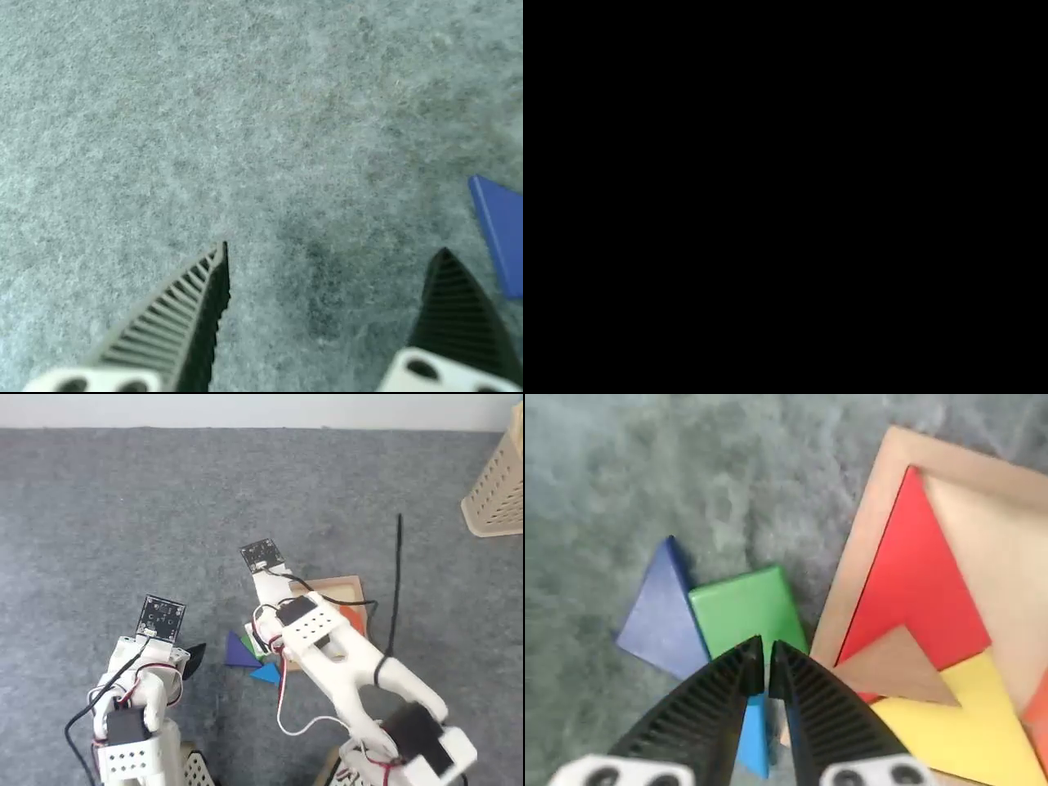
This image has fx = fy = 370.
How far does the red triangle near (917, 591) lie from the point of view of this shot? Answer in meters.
0.130
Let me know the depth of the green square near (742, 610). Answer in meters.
0.135
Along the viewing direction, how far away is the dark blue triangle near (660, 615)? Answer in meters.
0.139
